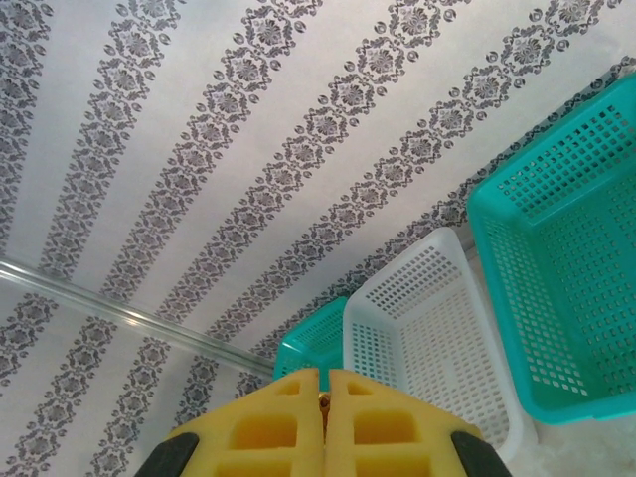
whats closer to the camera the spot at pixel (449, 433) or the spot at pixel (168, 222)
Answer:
the spot at pixel (449, 433)
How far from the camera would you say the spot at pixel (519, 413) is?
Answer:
15.3 inches
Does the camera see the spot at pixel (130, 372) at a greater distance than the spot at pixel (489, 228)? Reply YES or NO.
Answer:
YES
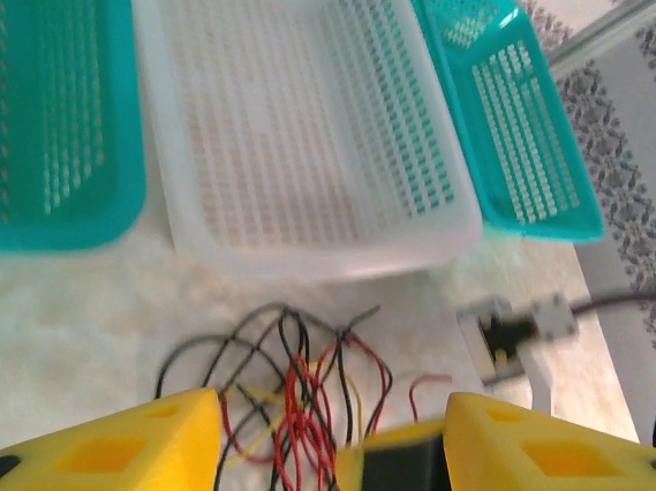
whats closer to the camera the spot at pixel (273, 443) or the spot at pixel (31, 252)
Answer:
the spot at pixel (31, 252)
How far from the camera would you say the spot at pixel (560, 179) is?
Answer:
22.6 inches
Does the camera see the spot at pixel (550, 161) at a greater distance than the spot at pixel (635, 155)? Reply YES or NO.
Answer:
NO
